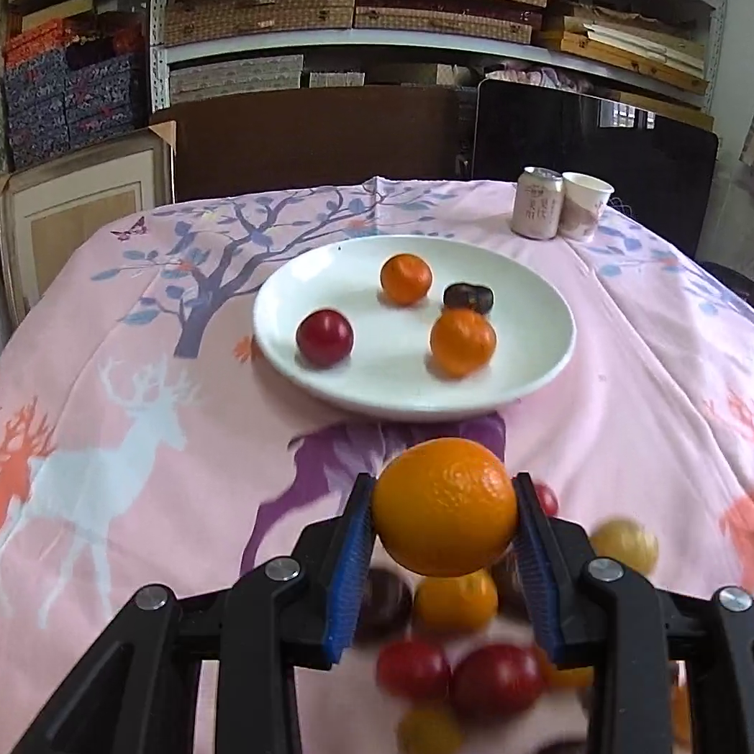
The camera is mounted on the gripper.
**Which fits the blank to make this true, closer to or farther from: 'the paper cup is ___ the camera than the dark red round fruit at column 322, row 334'?**
Farther from

**Suppose the paper cup stays put and the dark red round fruit at column 322, row 334 gets nudged away from it. Seen from the camera, does the dark red round fruit at column 322, row 334 slide right or left?**
Left

**Does the part of the pink deer-print cloth at column 142, row 447 lie within pixel columns 0 to width / 2?**
Yes

**If someone looks at a mirrored copy of this photo, which side, left or right, should they search for the paper cup?**
Left

**With a dark bar growing down from the image's top, would the dark red round fruit at column 322, row 334 stay uncovered longer than the paper cup?**
Yes

**By the rule that equal-sized things look smaller with distance, which of two equal-sized objects at these positions would seem smallest, the dark red round fruit at column 322, row 334 or the paper cup?**
The paper cup

